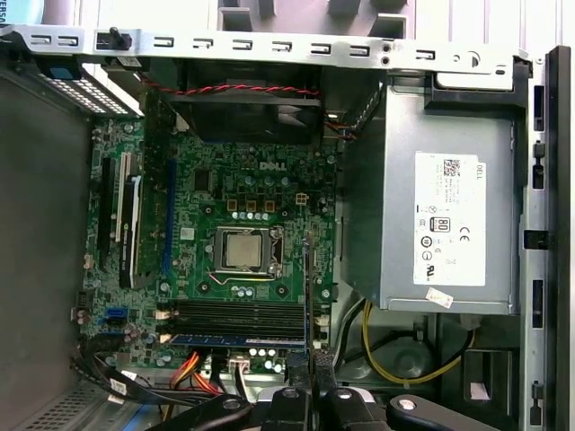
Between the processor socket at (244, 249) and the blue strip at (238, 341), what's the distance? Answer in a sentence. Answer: As the crow flies, the processor socket at (244, 249) to the blue strip at (238, 341) is 3.4 inches.
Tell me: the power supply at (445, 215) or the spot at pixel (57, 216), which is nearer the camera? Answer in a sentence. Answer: Between the power supply at (445, 215) and the spot at pixel (57, 216), the one more in the foreground is the power supply at (445, 215).
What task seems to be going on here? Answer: Working on a computer's internal parts
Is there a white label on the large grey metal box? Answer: Yes, there is.
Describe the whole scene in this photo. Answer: An open desktop computer case is seen from above, with a green circuit board on the left and a large grey metal box with a white label on the right. Cables run along the bottom and a red and black wire crosses near the top. Dark gripper parts reach in from the bottom edge.
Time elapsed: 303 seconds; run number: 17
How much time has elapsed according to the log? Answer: 303 seconds
